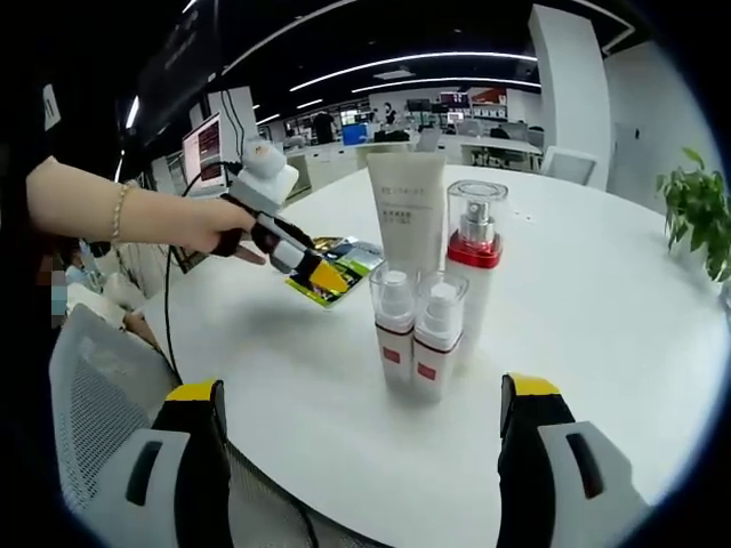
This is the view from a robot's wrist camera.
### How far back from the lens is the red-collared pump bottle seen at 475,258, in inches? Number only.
5.7

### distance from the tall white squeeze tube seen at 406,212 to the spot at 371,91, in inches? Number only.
247.1

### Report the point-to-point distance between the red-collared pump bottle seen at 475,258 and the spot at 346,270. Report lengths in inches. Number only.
10.2

